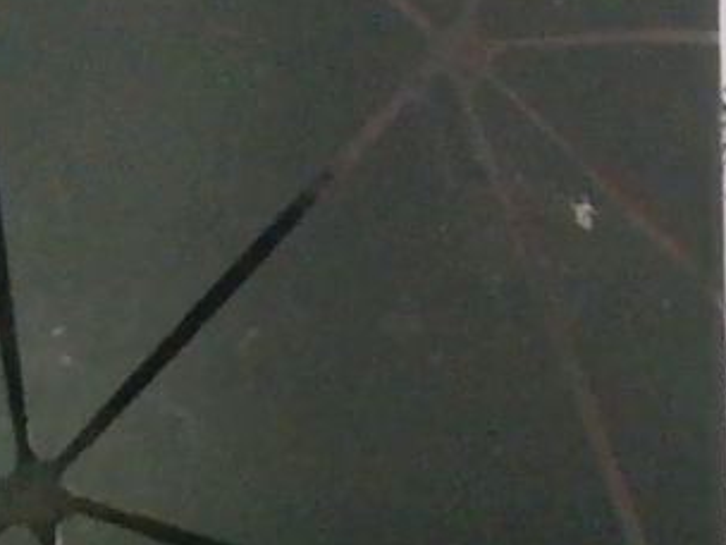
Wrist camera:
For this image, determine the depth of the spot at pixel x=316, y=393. around 6.9 cm
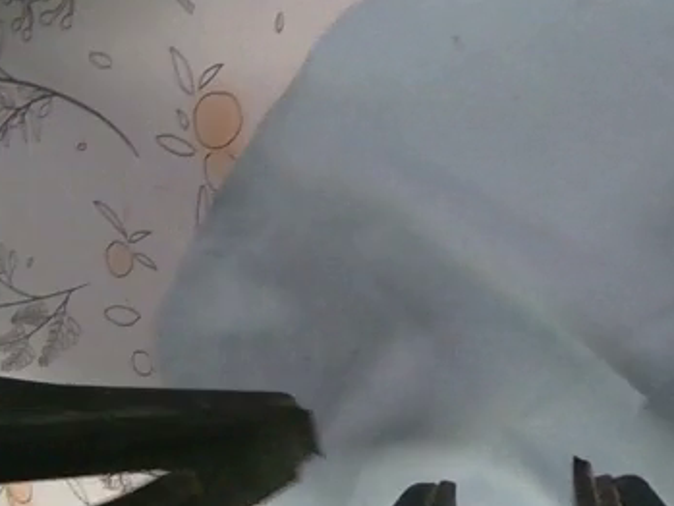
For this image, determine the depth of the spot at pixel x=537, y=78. around 12.3 cm
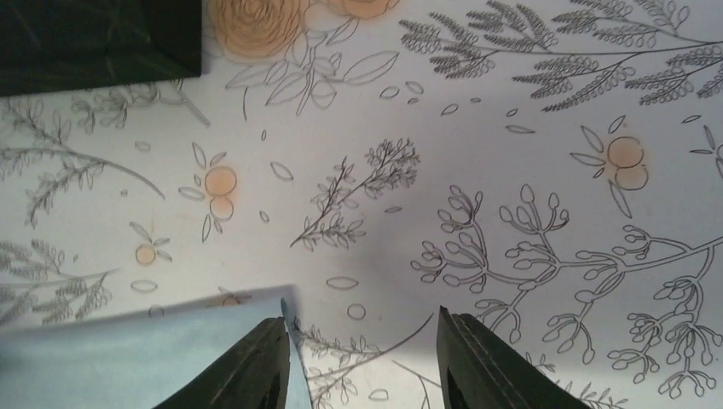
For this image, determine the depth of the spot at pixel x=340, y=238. around 13.0 cm
